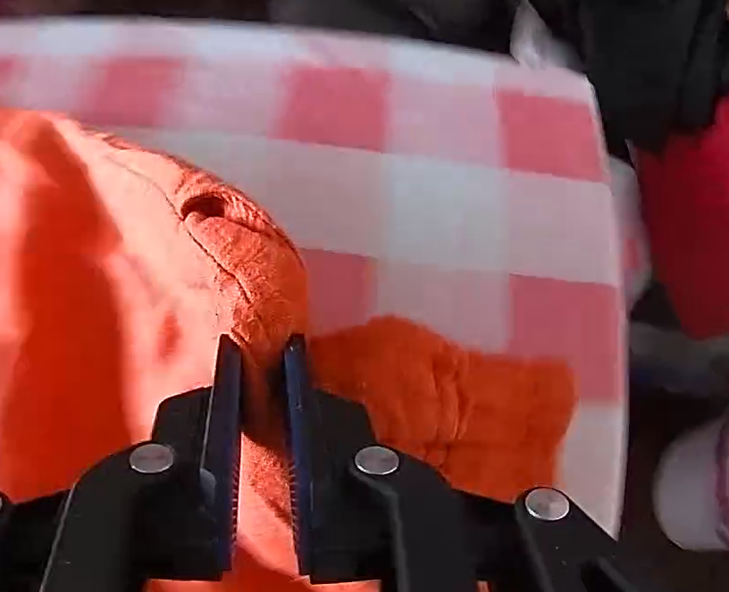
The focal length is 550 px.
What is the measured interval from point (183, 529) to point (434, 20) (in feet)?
1.385

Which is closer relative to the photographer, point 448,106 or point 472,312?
point 472,312

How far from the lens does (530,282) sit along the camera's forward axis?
22.5cm

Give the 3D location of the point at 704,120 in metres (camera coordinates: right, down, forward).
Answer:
(0.258, -0.114, 0.337)

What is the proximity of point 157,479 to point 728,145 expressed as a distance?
410mm

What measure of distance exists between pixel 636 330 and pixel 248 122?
55.1cm

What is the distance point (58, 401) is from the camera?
18.3cm

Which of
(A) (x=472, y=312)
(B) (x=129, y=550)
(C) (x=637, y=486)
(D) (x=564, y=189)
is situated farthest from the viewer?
(C) (x=637, y=486)

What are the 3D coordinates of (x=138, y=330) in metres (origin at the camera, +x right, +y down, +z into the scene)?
(-0.080, 0.014, 0.187)

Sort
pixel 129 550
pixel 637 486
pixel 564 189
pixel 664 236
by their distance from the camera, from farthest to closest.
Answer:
pixel 637 486
pixel 664 236
pixel 564 189
pixel 129 550

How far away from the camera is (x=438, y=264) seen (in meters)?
0.226

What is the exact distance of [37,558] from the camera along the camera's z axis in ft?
0.201

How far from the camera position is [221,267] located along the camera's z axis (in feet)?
0.440

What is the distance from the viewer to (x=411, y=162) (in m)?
0.246

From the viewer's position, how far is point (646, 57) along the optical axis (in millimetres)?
353

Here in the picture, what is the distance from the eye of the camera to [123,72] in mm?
261

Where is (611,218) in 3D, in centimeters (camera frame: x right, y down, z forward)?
(11.8, -3.2, 24.1)

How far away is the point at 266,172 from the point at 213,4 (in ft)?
2.755

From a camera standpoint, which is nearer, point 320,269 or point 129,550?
point 129,550

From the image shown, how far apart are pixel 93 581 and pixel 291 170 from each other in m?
0.208

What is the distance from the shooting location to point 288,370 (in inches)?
4.33

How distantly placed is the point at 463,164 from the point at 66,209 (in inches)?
7.08
